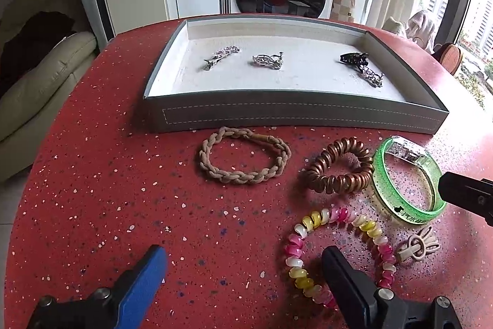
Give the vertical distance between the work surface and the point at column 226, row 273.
About 0.0 centimeters.
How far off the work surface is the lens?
About 12.3 centimeters.
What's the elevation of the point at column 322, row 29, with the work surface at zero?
About 2.0 centimeters.
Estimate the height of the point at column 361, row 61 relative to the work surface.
About 1.8 centimeters.
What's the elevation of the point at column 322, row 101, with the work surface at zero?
About 2.8 centimeters.
